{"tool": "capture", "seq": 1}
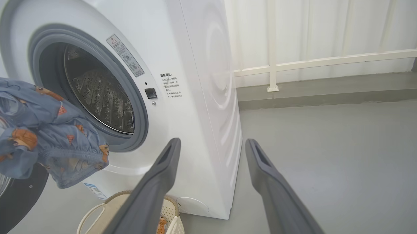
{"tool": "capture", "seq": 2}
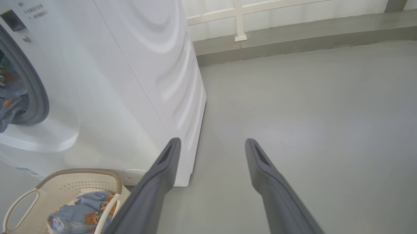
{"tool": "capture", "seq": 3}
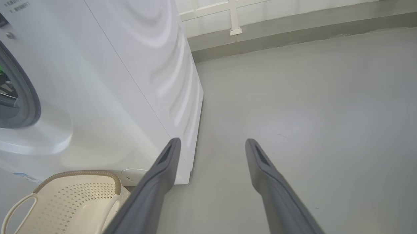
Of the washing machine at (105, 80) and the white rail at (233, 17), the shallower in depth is the washing machine.
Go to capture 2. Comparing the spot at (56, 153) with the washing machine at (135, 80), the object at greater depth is the spot at (56, 153).
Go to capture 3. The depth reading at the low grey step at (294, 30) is eighty-eight centimetres.
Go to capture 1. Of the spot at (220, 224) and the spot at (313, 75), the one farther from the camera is the spot at (313, 75).
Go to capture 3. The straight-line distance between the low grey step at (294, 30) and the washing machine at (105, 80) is ninety-seven centimetres.
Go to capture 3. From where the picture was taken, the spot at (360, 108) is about fifty-two centimetres away.
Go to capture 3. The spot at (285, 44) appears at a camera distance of ninety-two centimetres.
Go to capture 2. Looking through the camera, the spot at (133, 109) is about twenty-seven centimetres away.
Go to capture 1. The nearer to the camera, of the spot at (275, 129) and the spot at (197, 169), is the spot at (197, 169).
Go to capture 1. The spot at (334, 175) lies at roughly fifty-eight centimetres from the camera.
